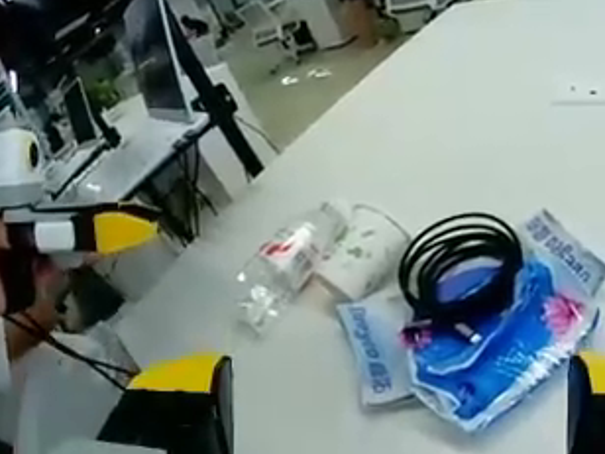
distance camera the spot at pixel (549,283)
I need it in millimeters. Approximately 262 millimeters.
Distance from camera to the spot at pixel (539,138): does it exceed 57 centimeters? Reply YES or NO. NO.
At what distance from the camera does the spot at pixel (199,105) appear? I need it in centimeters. Approximately 77.4 centimeters.
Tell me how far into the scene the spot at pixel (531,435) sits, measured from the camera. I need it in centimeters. Approximately 22.0 centimeters.
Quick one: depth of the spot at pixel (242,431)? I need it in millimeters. Approximately 345 millimeters.
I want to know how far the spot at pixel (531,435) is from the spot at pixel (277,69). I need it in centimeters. Approximately 481.2 centimeters.
